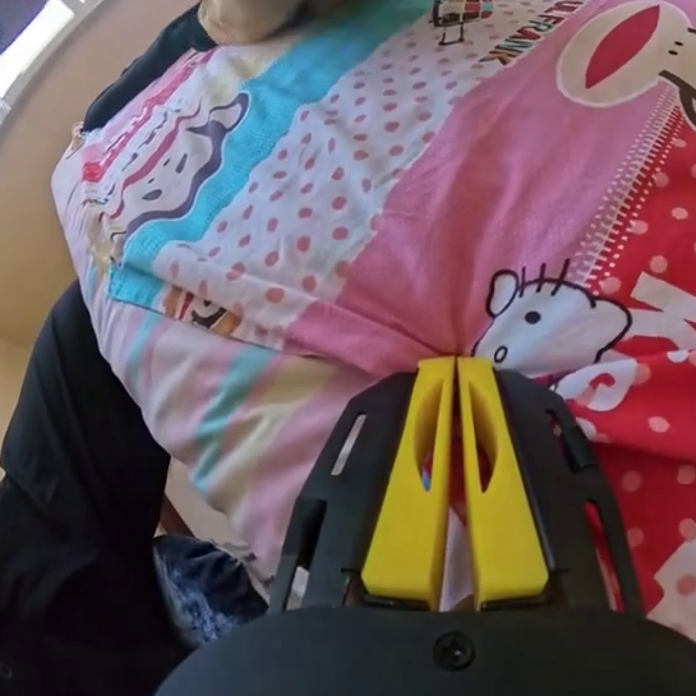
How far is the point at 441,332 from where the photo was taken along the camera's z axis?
6.24 inches

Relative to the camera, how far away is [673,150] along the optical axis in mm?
120

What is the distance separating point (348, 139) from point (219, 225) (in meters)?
0.105

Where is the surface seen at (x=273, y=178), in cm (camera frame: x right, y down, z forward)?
(-5.6, -11.6, 23.9)

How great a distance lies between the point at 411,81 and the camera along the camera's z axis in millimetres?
223

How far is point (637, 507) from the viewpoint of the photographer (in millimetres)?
93

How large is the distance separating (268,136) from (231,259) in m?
0.118

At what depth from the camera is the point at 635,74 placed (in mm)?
149

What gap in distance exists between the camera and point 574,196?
144 millimetres

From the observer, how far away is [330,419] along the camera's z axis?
173 mm

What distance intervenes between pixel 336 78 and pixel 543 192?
0.213 metres

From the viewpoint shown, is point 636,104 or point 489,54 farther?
point 489,54

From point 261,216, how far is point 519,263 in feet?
0.537

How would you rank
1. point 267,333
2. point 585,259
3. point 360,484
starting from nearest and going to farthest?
point 360,484 → point 585,259 → point 267,333

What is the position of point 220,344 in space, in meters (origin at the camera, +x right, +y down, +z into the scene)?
(-0.077, -0.003, 0.213)

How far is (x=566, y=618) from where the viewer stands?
0.038 meters

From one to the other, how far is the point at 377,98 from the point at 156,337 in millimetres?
225

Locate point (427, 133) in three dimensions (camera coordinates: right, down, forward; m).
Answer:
(0.041, -0.133, 0.197)

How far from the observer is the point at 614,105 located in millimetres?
148

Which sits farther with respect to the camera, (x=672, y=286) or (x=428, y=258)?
(x=428, y=258)

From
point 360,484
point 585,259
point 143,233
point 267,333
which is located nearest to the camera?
point 360,484

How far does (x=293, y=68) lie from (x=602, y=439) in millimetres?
381

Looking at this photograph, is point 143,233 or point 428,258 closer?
point 428,258
